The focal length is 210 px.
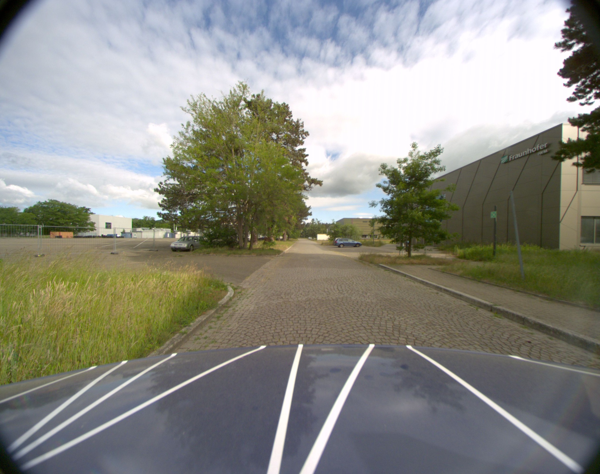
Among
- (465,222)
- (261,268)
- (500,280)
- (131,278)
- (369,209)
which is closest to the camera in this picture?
(131,278)

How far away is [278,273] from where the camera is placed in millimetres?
9607

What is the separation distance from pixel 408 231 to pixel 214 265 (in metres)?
12.7

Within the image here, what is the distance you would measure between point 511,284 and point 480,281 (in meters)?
0.77

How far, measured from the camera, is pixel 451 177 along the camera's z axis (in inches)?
1076

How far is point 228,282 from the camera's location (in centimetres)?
782

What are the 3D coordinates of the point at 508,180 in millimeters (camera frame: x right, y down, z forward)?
(19347, -5457, 19618)

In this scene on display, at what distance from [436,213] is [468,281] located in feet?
18.2

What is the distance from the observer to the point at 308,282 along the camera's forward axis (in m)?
7.71

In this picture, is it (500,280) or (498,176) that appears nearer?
(500,280)

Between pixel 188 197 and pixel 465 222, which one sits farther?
pixel 465 222

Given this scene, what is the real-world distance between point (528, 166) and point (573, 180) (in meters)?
3.11

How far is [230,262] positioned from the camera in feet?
43.4

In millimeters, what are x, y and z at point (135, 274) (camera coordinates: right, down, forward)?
(-4742, 992, 6026)

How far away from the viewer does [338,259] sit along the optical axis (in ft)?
52.6

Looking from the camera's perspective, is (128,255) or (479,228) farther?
(479,228)

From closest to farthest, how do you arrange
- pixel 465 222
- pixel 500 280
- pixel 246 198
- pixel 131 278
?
pixel 131 278 → pixel 500 280 → pixel 246 198 → pixel 465 222

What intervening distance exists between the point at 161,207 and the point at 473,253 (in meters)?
29.9

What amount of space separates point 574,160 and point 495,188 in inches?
673

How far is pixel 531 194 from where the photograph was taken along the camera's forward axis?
17.7 meters

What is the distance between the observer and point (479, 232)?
22.9 meters

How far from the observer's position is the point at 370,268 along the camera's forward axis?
11.6 metres

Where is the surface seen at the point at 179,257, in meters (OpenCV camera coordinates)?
(-9.08, 1.36, 15.69)
